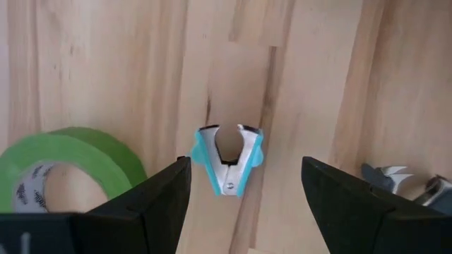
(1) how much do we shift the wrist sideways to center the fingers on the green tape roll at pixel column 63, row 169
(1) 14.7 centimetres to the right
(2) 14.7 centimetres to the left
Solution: (2)
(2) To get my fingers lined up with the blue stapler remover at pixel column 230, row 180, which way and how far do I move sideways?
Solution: 0.8 centimetres to the left.
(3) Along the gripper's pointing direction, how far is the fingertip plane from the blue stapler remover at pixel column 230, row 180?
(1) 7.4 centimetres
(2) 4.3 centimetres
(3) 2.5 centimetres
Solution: (2)
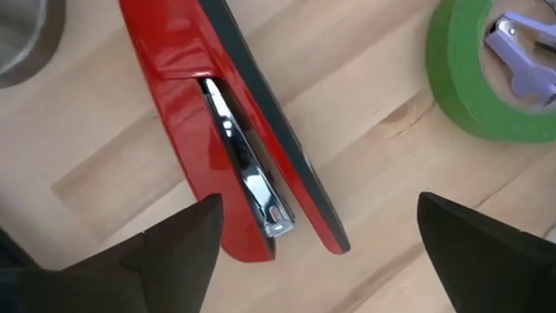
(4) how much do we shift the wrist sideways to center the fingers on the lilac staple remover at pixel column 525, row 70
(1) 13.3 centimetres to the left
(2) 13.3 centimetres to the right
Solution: (2)
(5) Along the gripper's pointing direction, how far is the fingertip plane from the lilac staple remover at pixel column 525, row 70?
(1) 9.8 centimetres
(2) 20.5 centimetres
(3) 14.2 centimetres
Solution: (1)
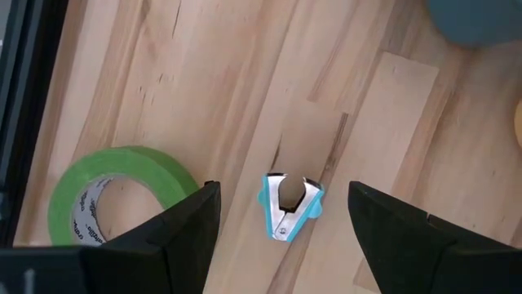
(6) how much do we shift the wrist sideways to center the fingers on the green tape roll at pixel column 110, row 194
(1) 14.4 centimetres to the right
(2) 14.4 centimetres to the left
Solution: (2)
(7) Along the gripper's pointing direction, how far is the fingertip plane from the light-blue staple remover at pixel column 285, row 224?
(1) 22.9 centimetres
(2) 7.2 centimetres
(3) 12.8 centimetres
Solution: (2)
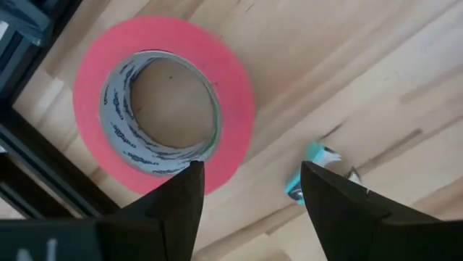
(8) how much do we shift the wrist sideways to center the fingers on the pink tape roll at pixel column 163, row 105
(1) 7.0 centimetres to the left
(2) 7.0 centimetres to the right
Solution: (1)
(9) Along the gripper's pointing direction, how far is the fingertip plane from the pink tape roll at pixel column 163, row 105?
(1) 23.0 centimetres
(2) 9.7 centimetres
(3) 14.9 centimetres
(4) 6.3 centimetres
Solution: (2)
